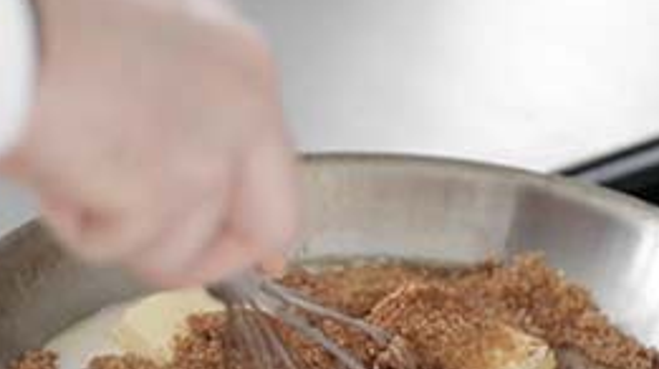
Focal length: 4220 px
Tell me the distance from the camera to the butter cube located at (160, 322). In metres, please. No need to be exact. Reply in plain English. It's 1.4 m away.
